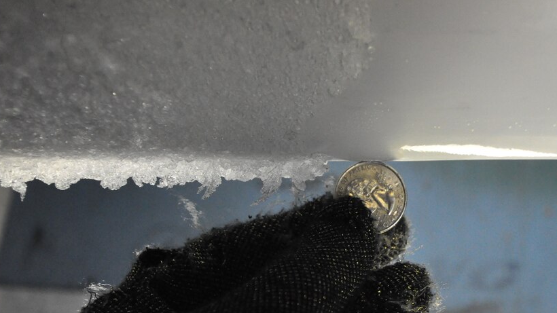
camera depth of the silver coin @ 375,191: 23.3 cm
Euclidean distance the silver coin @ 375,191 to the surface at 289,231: 3.4 cm
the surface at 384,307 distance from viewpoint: 22.1 cm
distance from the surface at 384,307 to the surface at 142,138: 10.6 cm
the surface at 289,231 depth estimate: 22.6 cm
